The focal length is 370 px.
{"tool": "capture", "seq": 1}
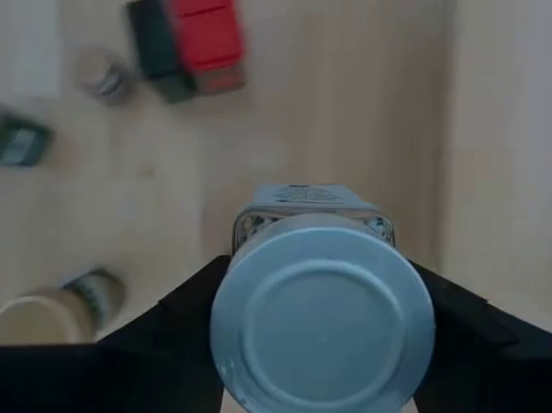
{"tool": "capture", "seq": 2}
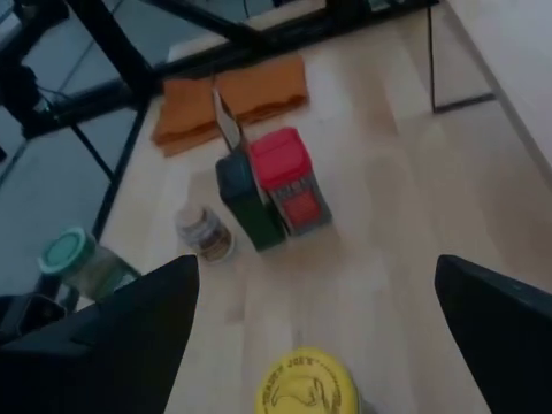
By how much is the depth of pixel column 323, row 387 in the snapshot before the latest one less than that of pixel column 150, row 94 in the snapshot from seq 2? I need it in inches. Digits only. 23.5
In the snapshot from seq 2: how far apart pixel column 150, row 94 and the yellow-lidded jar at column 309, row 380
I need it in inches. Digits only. 24.5
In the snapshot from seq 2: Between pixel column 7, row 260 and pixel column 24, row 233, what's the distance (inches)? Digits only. 6.7
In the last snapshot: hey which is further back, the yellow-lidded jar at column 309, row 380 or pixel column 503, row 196 pixel column 503, row 196
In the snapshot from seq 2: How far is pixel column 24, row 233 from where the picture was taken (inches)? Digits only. 82.6
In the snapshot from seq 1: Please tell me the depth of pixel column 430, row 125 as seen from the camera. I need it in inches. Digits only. 14.7
